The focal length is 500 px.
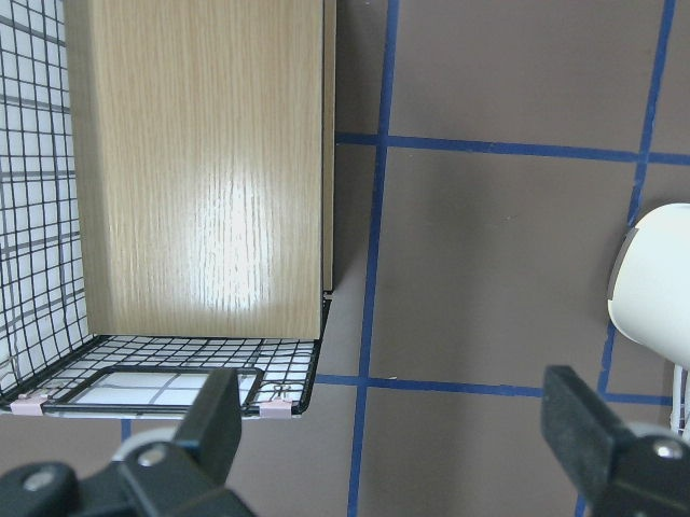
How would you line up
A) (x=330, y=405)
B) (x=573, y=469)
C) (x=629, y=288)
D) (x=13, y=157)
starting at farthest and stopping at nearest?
(x=330, y=405) → (x=629, y=288) → (x=13, y=157) → (x=573, y=469)

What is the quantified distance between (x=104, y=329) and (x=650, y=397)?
0.513 meters

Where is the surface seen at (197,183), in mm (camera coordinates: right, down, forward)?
(-115, -59, 382)

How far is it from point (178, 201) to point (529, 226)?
317mm

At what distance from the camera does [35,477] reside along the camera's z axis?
0.096 m

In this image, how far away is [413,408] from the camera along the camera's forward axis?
0.497 metres

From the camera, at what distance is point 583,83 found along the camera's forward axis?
0.461 meters

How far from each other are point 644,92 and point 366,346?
352 mm

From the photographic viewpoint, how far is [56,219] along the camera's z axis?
41.1 cm

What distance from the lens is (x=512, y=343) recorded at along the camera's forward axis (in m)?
0.489

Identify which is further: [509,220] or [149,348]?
[509,220]

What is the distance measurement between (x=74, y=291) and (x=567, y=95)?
1.573ft

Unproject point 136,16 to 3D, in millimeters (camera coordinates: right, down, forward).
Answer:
(-154, -178, 363)

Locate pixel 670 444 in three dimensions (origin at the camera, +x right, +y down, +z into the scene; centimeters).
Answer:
(6.7, 3.8, 10.3)

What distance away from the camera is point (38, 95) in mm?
389

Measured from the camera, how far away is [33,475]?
96mm

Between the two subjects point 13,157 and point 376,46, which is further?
point 376,46

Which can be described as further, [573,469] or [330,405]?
[330,405]

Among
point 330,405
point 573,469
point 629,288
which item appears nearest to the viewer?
point 573,469

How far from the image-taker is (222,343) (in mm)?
426

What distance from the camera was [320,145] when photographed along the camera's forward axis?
1.341 feet

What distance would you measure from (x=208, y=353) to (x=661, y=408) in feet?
1.443

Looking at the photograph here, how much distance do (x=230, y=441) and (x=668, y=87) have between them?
1.669 ft
